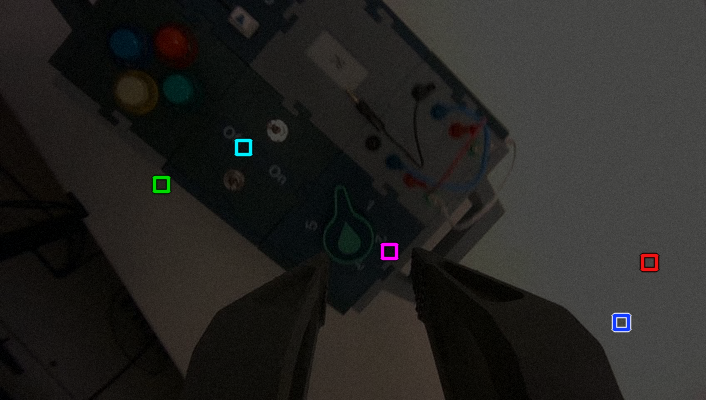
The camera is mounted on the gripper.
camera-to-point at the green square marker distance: 36.7 centimeters
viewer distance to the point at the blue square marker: 44.9 centimeters
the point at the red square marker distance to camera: 43.8 centimeters
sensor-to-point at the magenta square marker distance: 31.3 centimeters
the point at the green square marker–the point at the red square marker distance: 58.3 centimeters
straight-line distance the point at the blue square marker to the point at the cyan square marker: 50.5 centimeters
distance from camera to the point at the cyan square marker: 28.6 centimeters
